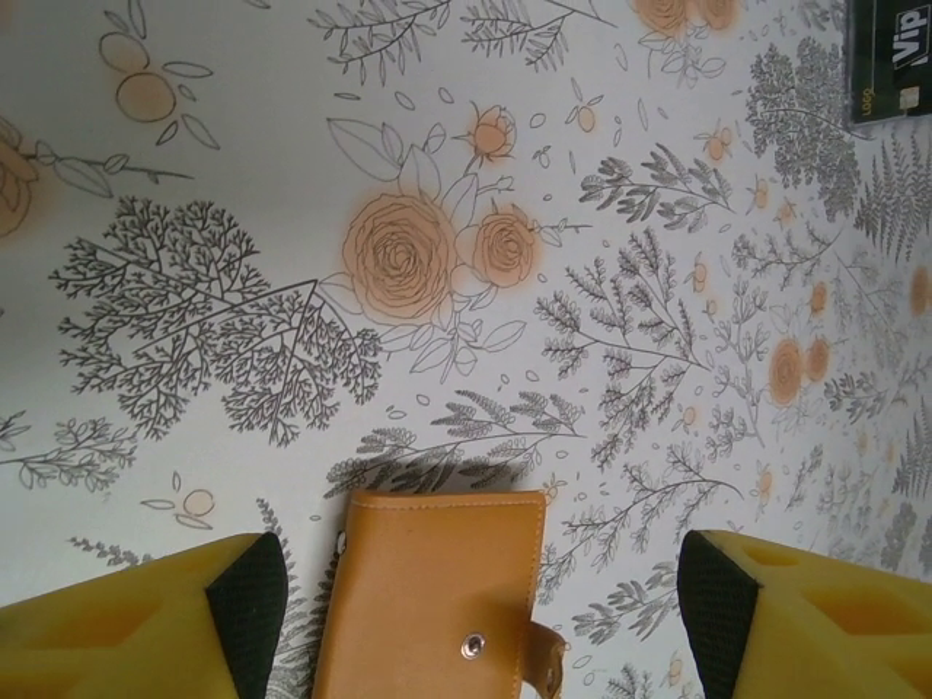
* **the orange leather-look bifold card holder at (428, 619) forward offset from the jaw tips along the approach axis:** 5.5 cm.
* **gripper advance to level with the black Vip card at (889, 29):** 31.2 cm.
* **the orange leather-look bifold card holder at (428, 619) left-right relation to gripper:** Left.
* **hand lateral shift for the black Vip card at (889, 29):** Right: 24.3 cm.
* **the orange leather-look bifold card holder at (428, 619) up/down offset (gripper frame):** Down: 8.4 cm.
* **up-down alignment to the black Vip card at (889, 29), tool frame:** Up: 9.7 cm.
